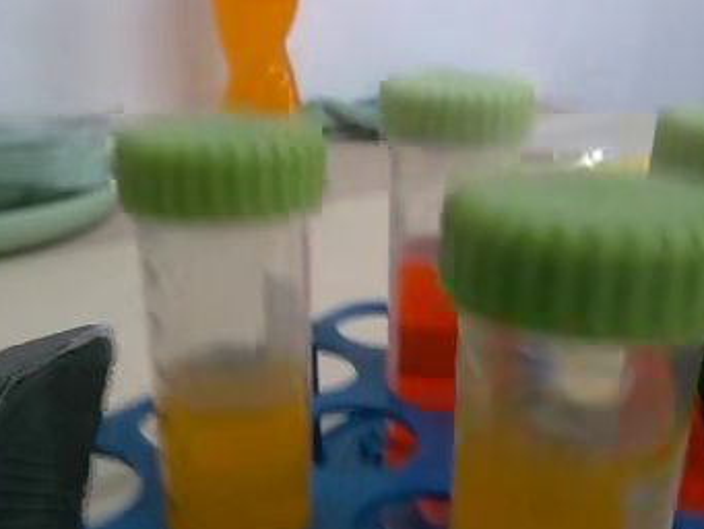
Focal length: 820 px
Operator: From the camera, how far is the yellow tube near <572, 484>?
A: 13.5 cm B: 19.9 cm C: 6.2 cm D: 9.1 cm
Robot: D: 9.1 cm
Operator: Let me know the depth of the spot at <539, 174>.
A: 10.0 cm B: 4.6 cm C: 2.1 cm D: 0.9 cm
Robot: A: 10.0 cm
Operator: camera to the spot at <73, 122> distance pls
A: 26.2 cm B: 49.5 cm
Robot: B: 49.5 cm
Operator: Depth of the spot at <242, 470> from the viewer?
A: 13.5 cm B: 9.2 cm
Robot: A: 13.5 cm
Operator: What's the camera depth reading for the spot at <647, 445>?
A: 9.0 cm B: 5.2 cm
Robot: A: 9.0 cm
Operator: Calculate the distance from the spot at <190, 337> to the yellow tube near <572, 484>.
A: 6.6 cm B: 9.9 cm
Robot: A: 6.6 cm
